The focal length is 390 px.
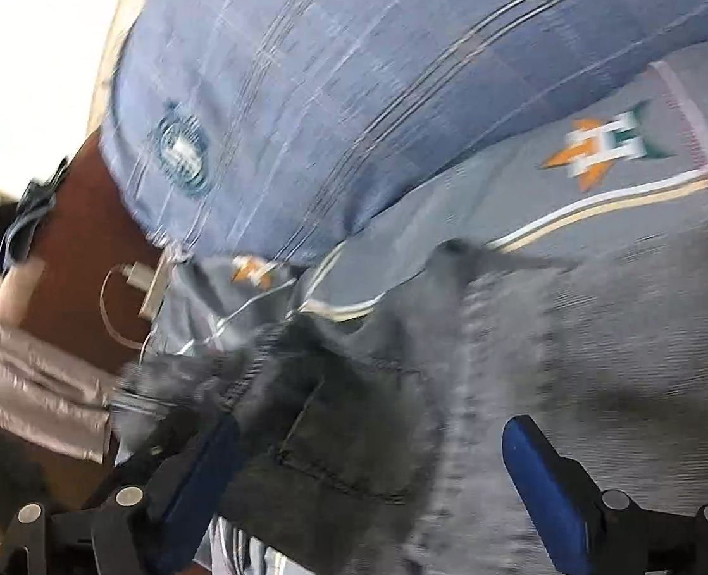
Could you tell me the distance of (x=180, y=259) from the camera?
70.3cm

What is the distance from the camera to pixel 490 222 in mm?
302

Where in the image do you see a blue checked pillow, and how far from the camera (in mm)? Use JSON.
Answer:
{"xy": [407, 33], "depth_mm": 304}

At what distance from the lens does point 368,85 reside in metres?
0.358

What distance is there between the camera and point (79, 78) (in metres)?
0.706

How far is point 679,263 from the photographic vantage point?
154mm

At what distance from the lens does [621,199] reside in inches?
8.01

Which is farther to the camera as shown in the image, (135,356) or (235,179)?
(135,356)

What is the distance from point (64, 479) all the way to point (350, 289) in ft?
2.190

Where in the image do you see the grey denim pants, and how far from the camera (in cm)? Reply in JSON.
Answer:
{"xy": [628, 356], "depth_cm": 15.2}

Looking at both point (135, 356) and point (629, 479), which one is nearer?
point (629, 479)

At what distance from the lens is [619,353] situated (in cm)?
15.4

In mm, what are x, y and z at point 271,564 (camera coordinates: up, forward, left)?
(-305, 346, 96)

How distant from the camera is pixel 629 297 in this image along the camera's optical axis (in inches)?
6.38

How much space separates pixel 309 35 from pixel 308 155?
0.151 metres

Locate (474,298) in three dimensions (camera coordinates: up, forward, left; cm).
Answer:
(-0.6, 22.1, -7.1)

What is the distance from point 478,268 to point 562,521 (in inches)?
7.38

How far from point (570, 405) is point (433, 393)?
0.338ft
